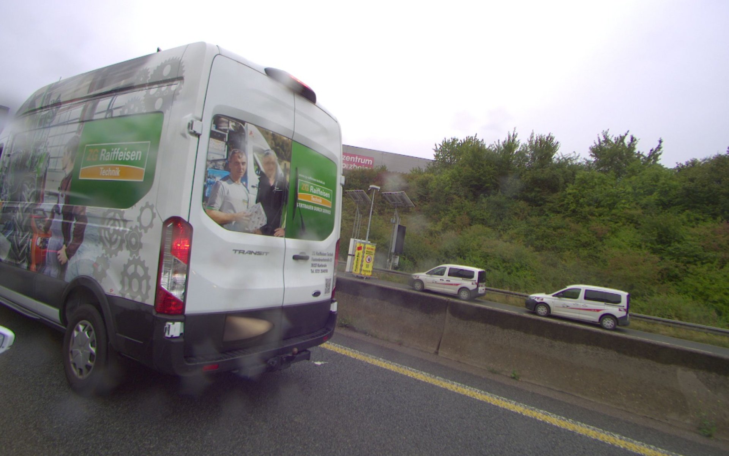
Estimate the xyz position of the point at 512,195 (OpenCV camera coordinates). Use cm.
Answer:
(1352, -378, 3465)

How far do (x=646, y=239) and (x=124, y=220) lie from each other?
29752mm

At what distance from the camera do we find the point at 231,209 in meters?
2.64

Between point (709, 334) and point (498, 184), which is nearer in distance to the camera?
point (709, 334)

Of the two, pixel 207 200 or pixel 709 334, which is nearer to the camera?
pixel 207 200

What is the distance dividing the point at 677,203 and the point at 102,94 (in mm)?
34545

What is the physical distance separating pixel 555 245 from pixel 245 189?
30225 mm

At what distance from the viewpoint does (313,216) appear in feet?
10.9

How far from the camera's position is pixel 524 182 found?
109ft

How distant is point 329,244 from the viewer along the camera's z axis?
3.65 meters

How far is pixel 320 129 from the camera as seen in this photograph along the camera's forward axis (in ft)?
11.2

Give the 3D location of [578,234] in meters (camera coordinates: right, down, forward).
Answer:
(16.10, -0.29, 28.49)

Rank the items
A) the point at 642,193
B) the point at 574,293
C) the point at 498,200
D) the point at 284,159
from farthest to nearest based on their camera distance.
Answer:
the point at 498,200 > the point at 642,193 > the point at 574,293 > the point at 284,159

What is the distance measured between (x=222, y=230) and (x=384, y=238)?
2950 cm

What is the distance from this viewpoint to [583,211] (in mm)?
29572

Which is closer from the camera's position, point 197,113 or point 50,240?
point 197,113

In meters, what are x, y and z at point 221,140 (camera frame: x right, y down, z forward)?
(-0.99, -0.65, 2.58)

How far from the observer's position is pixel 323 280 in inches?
138

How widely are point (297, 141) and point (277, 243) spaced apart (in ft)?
2.77

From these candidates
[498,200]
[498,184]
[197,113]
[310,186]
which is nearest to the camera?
[197,113]

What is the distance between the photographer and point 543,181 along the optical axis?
33.6 meters

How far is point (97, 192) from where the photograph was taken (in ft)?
9.70

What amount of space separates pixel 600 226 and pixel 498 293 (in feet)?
35.9
